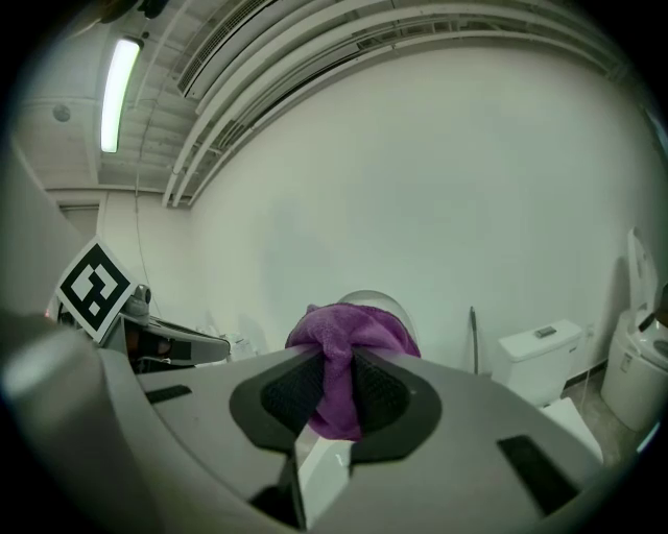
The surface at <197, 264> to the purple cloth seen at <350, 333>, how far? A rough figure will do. 2995 millimeters
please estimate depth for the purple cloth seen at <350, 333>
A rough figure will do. 100 millimeters
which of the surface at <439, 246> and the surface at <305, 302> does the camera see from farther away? the surface at <305, 302>
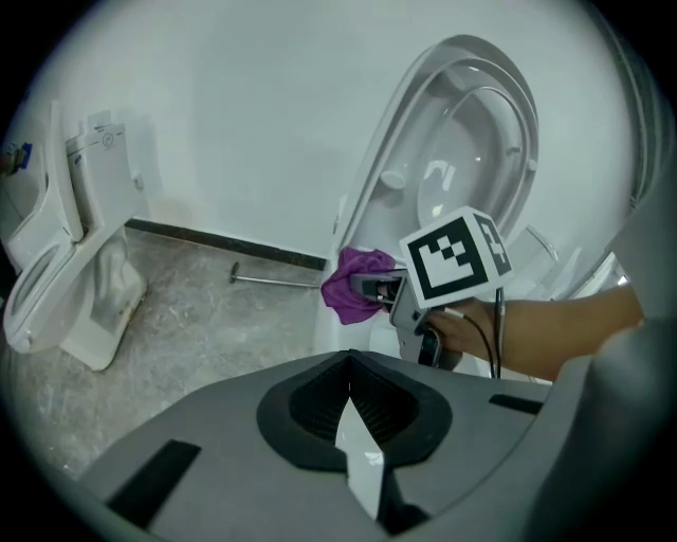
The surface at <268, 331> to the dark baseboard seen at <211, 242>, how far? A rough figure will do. 633 millimeters
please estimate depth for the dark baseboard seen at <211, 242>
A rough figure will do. 763 millimeters
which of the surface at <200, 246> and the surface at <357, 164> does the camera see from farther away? the surface at <200, 246>
